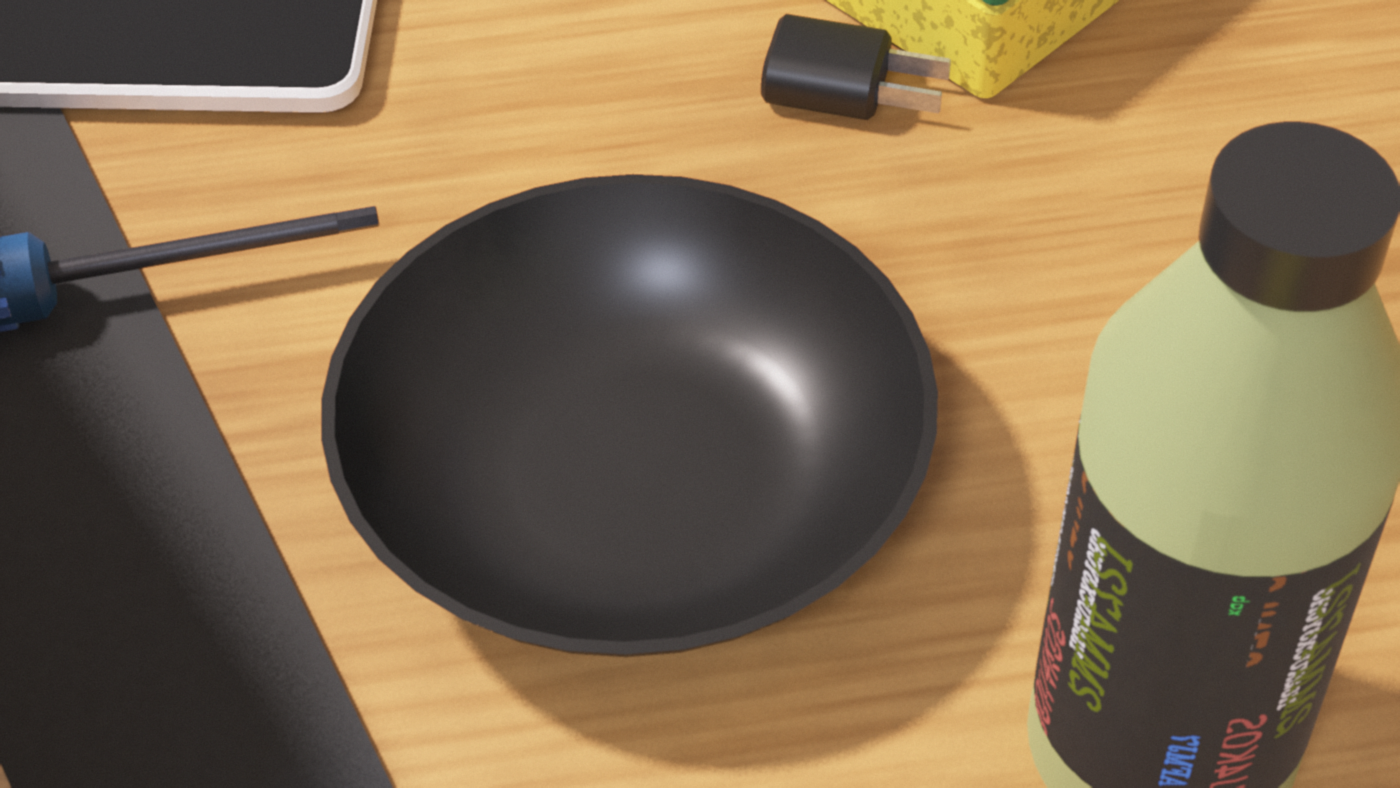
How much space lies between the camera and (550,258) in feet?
1.90

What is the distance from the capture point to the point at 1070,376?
577 millimetres

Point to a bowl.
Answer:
(629, 414)

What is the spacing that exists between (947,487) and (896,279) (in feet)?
0.21

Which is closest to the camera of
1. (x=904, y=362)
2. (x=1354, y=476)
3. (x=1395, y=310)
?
(x=1354, y=476)

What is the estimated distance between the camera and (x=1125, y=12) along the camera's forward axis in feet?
2.16

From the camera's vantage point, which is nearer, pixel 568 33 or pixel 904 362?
pixel 904 362

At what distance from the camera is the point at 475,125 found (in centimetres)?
63.3

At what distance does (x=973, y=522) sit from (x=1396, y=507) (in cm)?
9.6

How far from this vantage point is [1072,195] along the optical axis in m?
0.61

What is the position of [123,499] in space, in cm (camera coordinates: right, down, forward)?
(-13.1, 2.4, 55.4)

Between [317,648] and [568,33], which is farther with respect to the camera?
[568,33]

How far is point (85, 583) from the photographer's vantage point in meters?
0.54

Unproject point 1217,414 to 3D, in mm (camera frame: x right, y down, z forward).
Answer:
(85, 3, 402)

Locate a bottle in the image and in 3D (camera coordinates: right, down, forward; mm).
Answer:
(1227, 481), at (88, 15, 406)

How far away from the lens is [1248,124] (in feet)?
2.07

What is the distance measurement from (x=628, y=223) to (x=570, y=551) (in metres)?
0.09

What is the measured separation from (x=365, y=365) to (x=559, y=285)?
5.5 cm

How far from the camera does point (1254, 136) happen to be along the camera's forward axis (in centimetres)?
39.4
